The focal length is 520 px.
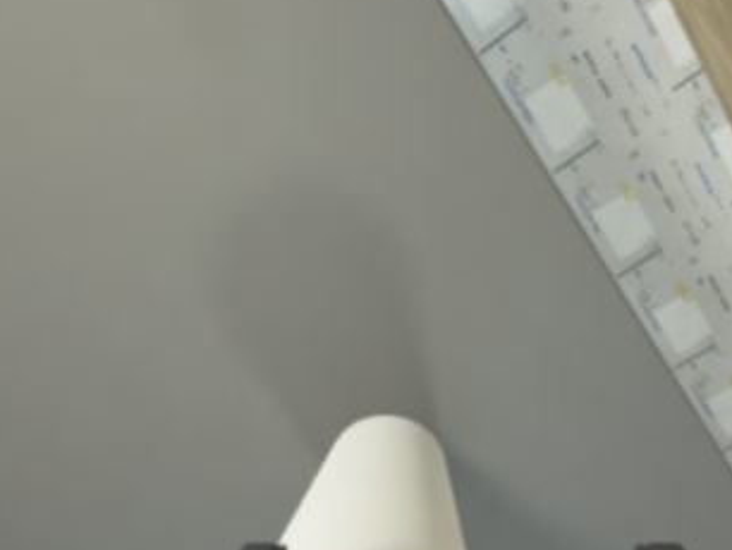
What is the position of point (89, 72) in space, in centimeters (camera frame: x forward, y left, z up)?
(24.3, 11.4, 8.4)

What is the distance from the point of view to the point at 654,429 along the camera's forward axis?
0.820 ft

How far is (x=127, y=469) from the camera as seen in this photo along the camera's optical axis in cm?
29.7

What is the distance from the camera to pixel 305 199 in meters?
0.24

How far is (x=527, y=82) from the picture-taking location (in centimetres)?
80.7

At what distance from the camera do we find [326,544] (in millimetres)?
171

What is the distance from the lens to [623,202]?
2.724ft

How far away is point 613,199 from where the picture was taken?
83.2cm

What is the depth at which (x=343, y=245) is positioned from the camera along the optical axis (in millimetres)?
247

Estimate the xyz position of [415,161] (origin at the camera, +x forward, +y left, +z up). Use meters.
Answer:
(0.233, -0.023, 0.050)

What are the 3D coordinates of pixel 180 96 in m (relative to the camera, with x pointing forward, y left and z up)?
(0.240, 0.077, 0.075)

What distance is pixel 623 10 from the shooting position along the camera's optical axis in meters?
0.76
